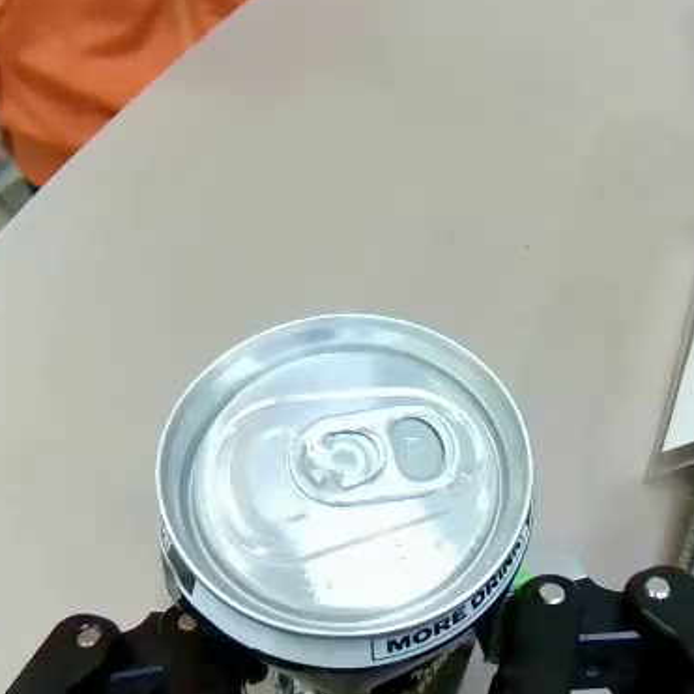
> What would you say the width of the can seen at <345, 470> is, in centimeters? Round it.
6 centimeters
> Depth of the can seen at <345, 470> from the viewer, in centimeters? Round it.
11 centimeters
